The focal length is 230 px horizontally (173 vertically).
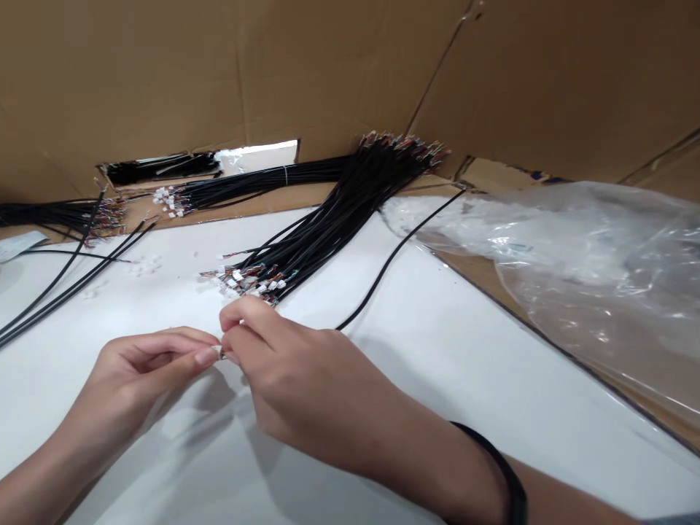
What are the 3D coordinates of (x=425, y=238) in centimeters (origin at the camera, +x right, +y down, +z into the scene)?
(9.1, -4.4, 38.8)

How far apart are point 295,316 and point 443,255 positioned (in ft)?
0.739

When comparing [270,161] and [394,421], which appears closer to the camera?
[394,421]

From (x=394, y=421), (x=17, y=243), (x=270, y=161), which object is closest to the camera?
(x=394, y=421)

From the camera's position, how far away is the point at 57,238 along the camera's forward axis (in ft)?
0.743

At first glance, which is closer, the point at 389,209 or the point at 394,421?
the point at 394,421

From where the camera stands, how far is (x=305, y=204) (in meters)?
0.424

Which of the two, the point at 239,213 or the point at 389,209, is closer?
the point at 239,213

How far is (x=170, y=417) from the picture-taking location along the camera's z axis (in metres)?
0.151

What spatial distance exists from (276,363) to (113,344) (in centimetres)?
12.1

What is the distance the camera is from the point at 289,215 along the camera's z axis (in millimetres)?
395

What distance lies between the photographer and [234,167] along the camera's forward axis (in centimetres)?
51.1

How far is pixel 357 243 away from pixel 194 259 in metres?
0.240

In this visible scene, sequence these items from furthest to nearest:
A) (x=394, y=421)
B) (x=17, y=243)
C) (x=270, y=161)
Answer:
(x=270, y=161) → (x=17, y=243) → (x=394, y=421)

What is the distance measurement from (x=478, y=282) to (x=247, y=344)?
0.304 metres

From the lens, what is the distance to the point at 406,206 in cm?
43.7

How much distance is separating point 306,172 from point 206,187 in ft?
0.658

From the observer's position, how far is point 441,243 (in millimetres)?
385

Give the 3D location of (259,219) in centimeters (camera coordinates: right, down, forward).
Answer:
(-14.4, -9.8, 37.1)

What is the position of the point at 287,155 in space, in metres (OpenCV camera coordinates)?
(-0.159, -0.392, 0.629)

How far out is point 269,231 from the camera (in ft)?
1.173

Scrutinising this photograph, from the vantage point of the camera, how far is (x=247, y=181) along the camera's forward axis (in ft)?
1.311

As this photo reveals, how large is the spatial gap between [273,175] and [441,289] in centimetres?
36.1
